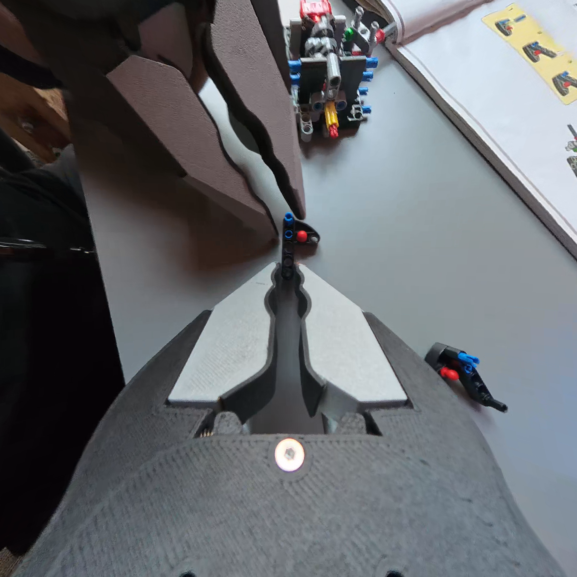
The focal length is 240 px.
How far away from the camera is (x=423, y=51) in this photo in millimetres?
194

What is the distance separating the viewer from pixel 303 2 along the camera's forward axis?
0.571ft

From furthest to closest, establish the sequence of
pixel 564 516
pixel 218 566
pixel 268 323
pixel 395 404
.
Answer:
pixel 564 516 → pixel 268 323 → pixel 395 404 → pixel 218 566

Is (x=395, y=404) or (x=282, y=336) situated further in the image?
(x=282, y=336)

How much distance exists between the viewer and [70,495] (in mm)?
47

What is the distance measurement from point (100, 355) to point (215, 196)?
6.25 inches

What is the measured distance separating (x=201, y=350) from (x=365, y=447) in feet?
0.177

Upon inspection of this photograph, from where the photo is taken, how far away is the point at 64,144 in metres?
0.884

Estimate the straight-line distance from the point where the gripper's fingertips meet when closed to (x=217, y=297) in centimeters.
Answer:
4.9

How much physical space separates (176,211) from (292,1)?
214mm

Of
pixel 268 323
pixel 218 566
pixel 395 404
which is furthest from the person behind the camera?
pixel 268 323

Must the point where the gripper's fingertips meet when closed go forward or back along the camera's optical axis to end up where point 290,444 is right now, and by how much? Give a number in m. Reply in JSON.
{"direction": "back", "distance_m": 0.101}

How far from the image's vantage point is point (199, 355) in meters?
0.077

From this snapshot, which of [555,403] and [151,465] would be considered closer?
[151,465]

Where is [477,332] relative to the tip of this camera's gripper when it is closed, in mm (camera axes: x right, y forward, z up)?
(119, -1, -42)

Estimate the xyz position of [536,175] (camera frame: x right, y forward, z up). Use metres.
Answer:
(0.176, 0.172, 0.080)

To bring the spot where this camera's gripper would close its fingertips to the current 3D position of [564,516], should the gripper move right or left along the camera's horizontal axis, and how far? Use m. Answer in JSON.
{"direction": "right", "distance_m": 0.150}

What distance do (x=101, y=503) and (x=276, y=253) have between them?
13.5 centimetres

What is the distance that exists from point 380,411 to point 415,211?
152 mm

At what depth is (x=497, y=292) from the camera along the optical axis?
0.519 feet

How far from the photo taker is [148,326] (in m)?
0.148

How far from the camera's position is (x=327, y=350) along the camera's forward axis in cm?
7.9

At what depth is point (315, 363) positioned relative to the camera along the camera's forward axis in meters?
0.074

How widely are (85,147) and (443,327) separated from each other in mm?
274

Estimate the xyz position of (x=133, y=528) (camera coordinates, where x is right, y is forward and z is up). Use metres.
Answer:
(-0.026, 0.040, -0.040)

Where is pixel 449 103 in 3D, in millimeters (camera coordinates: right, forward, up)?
(122, 184, 140)

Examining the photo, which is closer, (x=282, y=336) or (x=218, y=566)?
(x=218, y=566)
